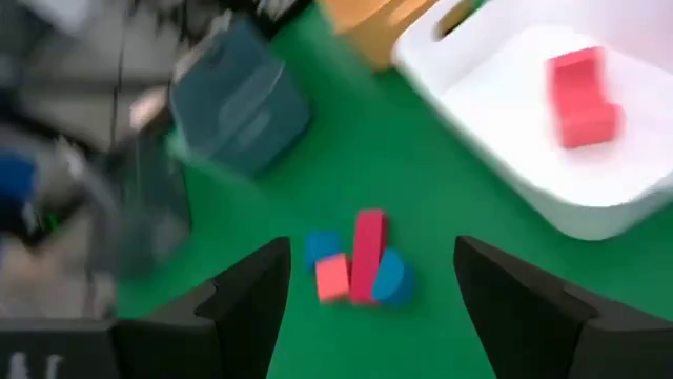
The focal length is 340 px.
Need the closer of pixel [239, 95] and the red block seen at [582, 97] to the camera. -> The red block seen at [582, 97] is in front.
I want to know how far pixel [245, 168] is from the camera. Give it in centimetres. -> About 38.9 cm.
What distance is pixel [45, 142] from the camera at in centimetres? -> The depth is 51.5 cm.
Depth reading at pixel [227, 106] in centimetres? -> Roughly 50.1 cm.
is the camera less than 100 cm away from pixel [141, 268]
(Y/N) -> Y.
Give me the range from the camera to pixel [625, 334]. Give it in centimetres. -> About 4.9 cm.
Less than 90 cm from the camera: is that where pixel [355, 81] is? (Y/N) -> Y.
